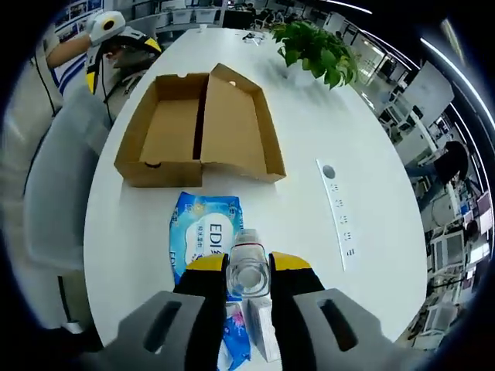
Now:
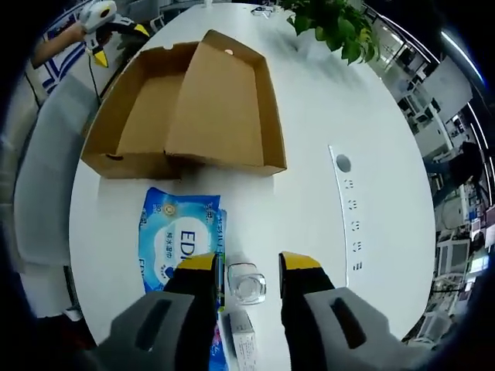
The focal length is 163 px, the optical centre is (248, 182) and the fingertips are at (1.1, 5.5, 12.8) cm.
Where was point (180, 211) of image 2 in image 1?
[208, 209]
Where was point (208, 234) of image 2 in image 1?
[232, 226]
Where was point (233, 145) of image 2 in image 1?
[245, 158]
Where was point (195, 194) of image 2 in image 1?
[219, 195]
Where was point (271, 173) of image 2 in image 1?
[274, 180]
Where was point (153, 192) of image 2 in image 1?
[184, 195]
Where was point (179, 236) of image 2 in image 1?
[208, 228]
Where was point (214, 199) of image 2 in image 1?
[235, 199]
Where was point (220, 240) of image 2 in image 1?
[242, 229]
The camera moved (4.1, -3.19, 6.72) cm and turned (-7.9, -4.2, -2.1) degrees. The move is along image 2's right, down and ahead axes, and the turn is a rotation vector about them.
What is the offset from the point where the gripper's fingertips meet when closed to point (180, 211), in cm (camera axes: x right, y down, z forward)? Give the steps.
Match in image 1: (208, 209)
Lens distortion: too large to triangulate
Depth by eye ≈ 19.2 cm
Right of the camera ≈ -8.6 cm
Down from the camera ≈ 3.7 cm
Offset = (right, down, depth) − fingertips = (-8.6, 3.7, 19.2) − (1.1, 5.5, 12.8) = (-9.7, -1.8, 6.4) cm
Would closing now pinch that exact spot? no
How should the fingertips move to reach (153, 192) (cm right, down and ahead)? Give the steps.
Match in image 1: (184, 195)
Lens distortion: too large to triangulate
Depth by eye ≈ 18.7 cm
Right of the camera ≈ -12.3 cm
Down from the camera ≈ 1.3 cm
Offset = (right, down, depth) − fingertips = (-12.3, 1.3, 18.7) − (1.1, 5.5, 12.8) = (-13.4, -4.2, 5.9) cm
Would closing now pinch that exact spot? no
